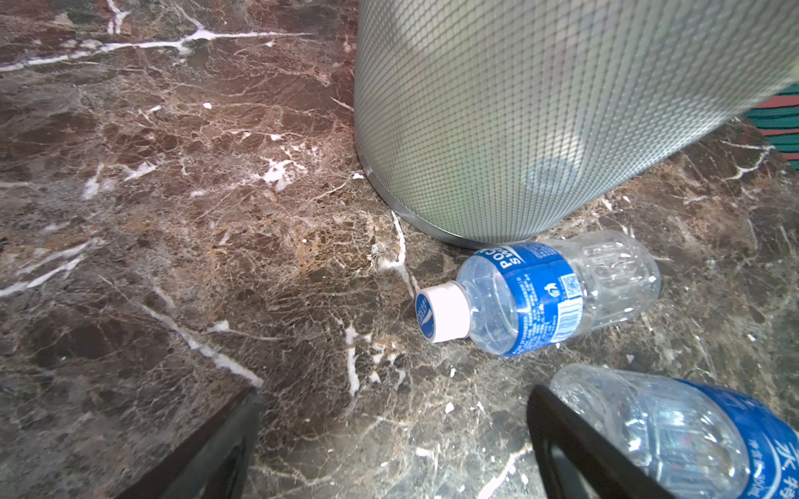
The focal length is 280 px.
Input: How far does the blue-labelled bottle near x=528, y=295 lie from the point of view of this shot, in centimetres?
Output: About 15.4cm.
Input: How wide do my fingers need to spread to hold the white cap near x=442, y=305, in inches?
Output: About 1.2in.
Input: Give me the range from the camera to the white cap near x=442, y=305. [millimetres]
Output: About 157mm.
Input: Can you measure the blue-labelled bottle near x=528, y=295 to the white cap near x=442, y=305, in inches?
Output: About 1.9in.
